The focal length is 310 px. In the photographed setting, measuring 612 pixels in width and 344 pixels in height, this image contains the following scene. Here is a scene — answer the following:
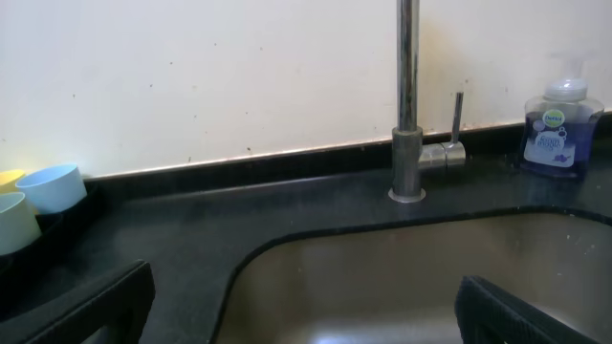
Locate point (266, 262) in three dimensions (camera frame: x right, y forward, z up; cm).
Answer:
(-4.7, 38.4, -10.7)

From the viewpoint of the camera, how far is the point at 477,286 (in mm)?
88

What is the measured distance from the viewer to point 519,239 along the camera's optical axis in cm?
39.1

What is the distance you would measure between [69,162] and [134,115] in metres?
0.151

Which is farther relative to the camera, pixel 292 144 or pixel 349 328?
pixel 292 144

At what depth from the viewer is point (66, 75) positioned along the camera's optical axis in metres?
0.469

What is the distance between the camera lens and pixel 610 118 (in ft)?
1.579

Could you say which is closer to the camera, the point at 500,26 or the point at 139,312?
the point at 139,312

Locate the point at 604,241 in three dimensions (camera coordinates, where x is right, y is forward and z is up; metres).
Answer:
(0.334, 0.346, -0.074)

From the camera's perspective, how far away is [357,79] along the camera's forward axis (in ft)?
1.541

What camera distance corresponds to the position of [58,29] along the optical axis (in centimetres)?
44.4

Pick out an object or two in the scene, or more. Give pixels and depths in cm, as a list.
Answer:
- pale blue cup [53, 186]: 45.2 cm
- cream wall [240, 67]: 46.5 cm
- sink [382, 288]: 42.5 cm
- faucet [410, 115]: 38.0 cm

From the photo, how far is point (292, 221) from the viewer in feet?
1.397

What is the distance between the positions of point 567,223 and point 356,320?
0.954 feet

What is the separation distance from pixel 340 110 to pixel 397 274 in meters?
0.254

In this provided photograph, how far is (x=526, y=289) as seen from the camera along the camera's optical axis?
0.404 metres

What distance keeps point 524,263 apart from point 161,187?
55.0cm

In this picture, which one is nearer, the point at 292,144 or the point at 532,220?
the point at 532,220
